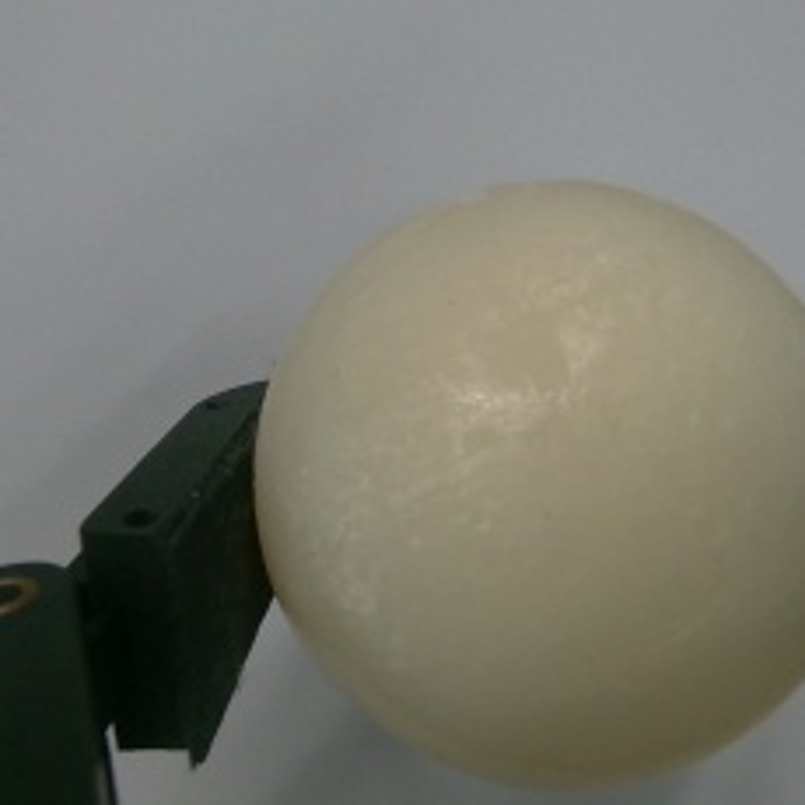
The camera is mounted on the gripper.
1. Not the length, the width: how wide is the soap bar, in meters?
0.057
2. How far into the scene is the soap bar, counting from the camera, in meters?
0.064
